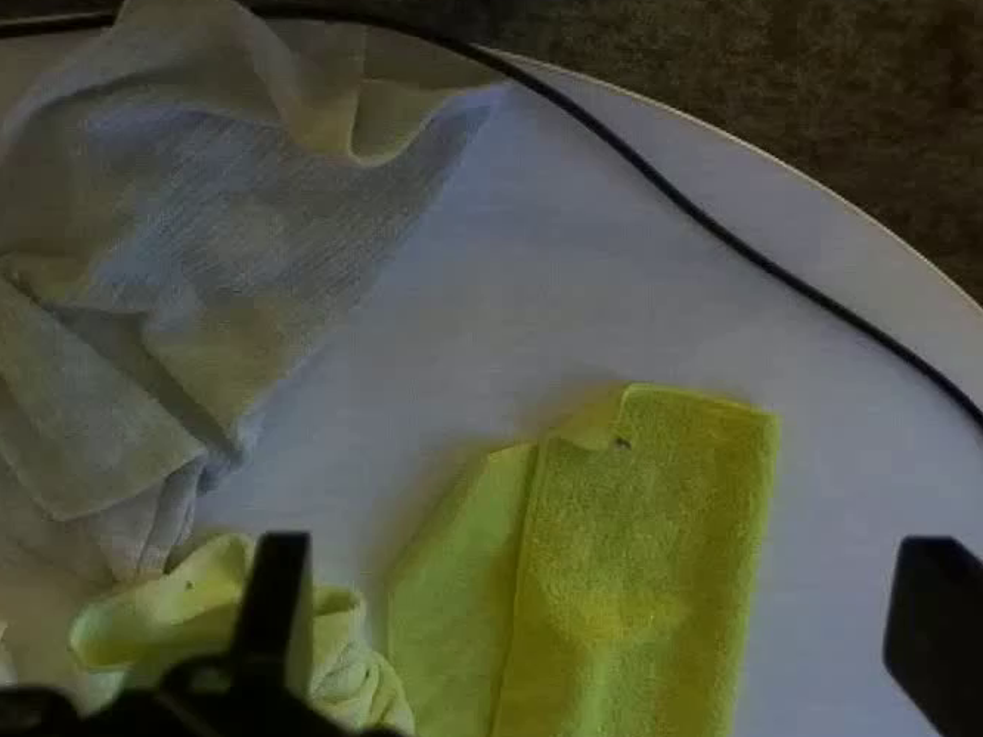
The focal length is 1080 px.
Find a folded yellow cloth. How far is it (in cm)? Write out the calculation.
Pixel: (648, 652)
Edges: (394, 568), (745, 627)
Apparent span = √((745 - 394)² + (627 - 568)²) = 356 px
True span ≈ 21.0 cm
Distance from the camera = focal length · true span / apparent span = 1080 · 21.0 / 356 = 63.7 cm
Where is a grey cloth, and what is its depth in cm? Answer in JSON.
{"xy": [204, 225], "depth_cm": 54.7}
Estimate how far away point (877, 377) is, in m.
0.60
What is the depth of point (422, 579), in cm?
61.2
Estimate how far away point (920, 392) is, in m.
0.61
